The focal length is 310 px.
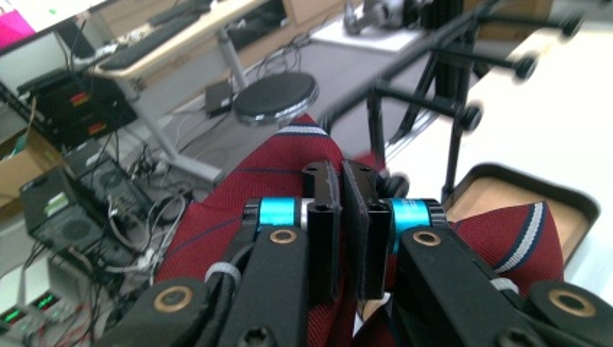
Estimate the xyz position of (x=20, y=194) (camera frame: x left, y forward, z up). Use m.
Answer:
(1.101, 1.200, -0.081)

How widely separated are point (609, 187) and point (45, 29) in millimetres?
1509

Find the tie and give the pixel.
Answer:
(279, 164)

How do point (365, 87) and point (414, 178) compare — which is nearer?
point (365, 87)

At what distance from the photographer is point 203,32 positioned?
1.144 metres

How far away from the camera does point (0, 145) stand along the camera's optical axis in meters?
1.759

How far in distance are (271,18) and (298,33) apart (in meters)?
0.277

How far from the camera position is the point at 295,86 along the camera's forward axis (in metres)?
1.101

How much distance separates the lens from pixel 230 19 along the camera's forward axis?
121.5 centimetres

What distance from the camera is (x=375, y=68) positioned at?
6.297ft

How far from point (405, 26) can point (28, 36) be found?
1.990 m

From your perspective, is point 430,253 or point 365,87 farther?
point 365,87

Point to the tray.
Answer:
(538, 190)

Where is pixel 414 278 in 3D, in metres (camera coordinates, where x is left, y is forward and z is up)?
(-0.022, 0.063, -0.021)

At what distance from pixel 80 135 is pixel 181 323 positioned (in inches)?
103.40

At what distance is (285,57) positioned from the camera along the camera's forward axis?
2422 millimetres

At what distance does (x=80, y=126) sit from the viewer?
213.2cm

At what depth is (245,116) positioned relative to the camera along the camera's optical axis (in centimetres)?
105.4

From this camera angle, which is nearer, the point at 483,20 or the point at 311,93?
the point at 483,20
